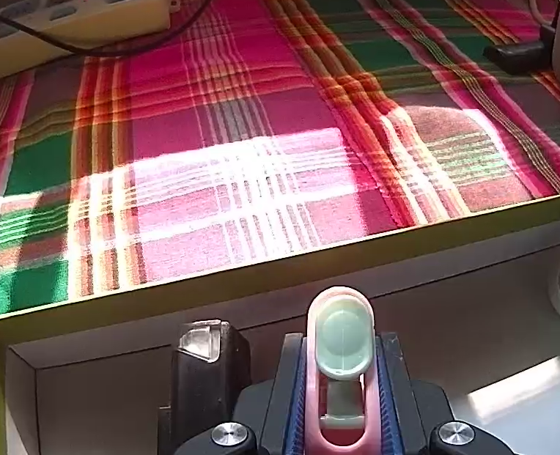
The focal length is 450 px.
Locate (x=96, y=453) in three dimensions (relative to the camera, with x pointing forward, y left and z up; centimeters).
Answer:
(11.7, 5.8, -6.7)

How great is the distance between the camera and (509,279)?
0.151m

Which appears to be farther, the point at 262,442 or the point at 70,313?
the point at 70,313

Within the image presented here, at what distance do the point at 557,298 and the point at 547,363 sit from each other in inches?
0.91

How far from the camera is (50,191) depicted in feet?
0.601

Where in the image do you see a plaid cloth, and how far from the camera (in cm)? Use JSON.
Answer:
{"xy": [265, 116], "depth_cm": 21.2}

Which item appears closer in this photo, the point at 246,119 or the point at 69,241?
the point at 69,241

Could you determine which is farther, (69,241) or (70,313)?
(69,241)

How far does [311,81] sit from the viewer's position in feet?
0.757

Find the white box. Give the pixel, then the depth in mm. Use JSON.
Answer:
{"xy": [484, 240], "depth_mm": 139}

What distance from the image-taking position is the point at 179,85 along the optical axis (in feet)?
0.753

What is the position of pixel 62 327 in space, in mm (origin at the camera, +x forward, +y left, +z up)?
(118, 64, -28)

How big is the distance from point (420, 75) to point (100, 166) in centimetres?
17.5

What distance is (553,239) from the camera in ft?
0.502

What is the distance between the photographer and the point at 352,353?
4.16 inches

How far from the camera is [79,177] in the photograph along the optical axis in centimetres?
18.8

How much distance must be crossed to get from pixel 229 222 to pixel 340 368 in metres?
0.083

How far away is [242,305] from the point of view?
0.435ft

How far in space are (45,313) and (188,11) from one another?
0.248m
